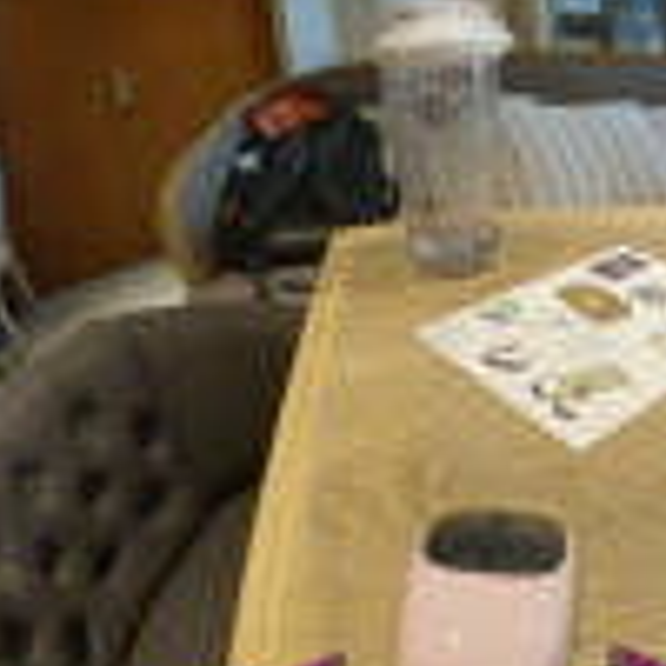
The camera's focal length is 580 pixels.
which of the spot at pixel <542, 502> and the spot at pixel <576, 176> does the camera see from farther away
the spot at pixel <576, 176>
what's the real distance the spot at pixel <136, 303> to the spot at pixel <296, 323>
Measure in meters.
roughly 2.300 metres
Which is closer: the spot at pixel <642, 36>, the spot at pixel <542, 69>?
the spot at pixel <542, 69>
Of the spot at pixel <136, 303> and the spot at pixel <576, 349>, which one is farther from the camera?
the spot at pixel <136, 303>
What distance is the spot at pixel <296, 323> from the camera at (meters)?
roughly 0.664 metres
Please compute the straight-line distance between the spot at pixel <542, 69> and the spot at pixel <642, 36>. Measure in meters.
roughly 1.428 metres
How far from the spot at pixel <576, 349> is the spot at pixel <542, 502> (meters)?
roughly 0.129 metres
